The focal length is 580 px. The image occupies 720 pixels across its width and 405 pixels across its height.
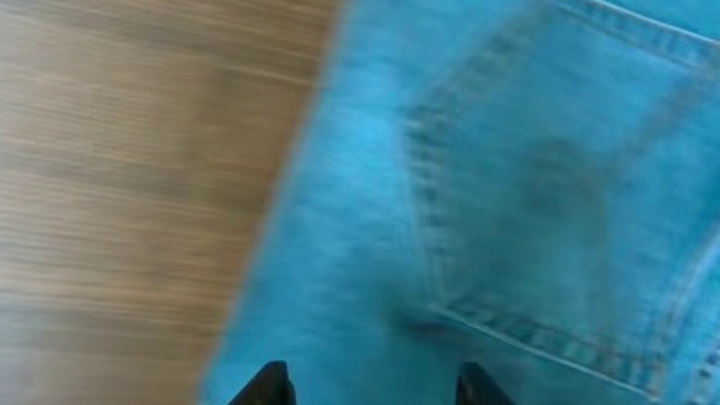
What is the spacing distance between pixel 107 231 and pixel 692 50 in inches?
10.11

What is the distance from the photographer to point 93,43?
0.632ft

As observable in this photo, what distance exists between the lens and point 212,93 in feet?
0.680

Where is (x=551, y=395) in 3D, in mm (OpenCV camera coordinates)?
(98, 98, 294)

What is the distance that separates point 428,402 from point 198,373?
107 mm

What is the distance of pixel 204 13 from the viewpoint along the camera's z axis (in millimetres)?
198

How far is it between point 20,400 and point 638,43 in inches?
11.40

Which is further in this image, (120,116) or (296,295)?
(296,295)

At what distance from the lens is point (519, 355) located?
28.2 cm

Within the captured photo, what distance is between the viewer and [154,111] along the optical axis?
0.204 metres

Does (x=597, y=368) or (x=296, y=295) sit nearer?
(x=296, y=295)

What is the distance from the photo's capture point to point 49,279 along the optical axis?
0.213 meters

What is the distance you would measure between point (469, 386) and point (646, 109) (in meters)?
0.220

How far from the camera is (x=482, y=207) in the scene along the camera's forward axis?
9.93 inches

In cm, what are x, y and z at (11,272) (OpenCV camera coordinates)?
(-12.4, 2.5, 20.9)

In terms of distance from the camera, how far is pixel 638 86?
0.830 ft

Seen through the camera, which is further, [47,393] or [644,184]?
[644,184]

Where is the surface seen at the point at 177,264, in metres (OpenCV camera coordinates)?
(-0.069, 0.024, 0.224)

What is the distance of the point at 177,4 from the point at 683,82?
8.67 inches

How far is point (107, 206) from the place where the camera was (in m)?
0.211

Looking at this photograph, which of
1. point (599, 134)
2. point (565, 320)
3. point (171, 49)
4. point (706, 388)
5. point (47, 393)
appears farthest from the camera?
point (706, 388)

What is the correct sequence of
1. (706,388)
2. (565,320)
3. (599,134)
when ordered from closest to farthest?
(599,134) → (565,320) → (706,388)

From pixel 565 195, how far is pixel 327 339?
0.126 metres
